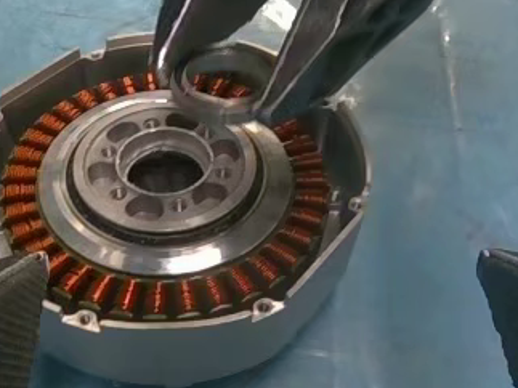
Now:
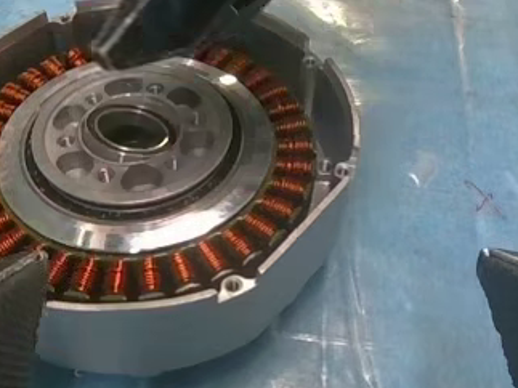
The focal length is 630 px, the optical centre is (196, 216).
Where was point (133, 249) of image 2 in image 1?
[171, 272]
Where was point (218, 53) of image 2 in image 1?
[237, 90]
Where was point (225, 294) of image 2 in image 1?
[257, 315]
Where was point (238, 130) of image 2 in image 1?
[260, 164]
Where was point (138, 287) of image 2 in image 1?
[177, 307]
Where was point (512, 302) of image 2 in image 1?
on the gripper
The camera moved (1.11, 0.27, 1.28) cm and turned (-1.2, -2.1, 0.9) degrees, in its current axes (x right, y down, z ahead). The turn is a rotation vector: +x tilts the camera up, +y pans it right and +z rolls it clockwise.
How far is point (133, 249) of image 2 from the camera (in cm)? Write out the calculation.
Same point in image 1: (171, 272)
Lens distortion: small
With the camera's turn undone = (171, 272) rotated by (1.2, 2.1, -0.9) degrees = (195, 259)
Shift in x = 195 - 133 = 62 px
Pixels from centre = 195 - 196 = -1 px
Depth = (focal length * move right - pixels from centre * move ahead) / shift = (630 * 1.11 - (-1) * 1.28) / 62 = (699.3 - (-1.28)) / 62 = 700.58 / 62 = 11.3 cm
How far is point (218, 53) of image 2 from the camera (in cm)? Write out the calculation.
Same point in image 1: (237, 90)
Lens distortion: small
With the camera's turn undone = (237, 90) rotated by (1.2, 2.1, -0.9) degrees = (258, 75)
Shift in x = 258 - 218 = 40 px
Pixels from centre = 258 - 196 = 62 px
Depth = (focal length * move right - pixels from centre * move ahead) / shift = (630 * 1.11 - 62 * 1.28) / 40 = (699.3 - 79.36) / 40 = 619.94 / 40 = 15.5 cm
